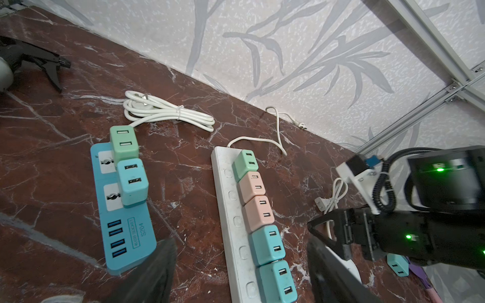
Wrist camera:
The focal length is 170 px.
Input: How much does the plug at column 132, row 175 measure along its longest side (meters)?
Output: About 0.054 meters
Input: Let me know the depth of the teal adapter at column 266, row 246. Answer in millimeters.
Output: About 230 millimeters
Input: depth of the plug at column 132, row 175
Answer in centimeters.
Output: About 19.6 centimeters
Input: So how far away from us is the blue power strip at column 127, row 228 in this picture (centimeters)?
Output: About 20.2 centimeters
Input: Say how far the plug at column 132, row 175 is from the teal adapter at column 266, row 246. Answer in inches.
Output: About 7.5 inches
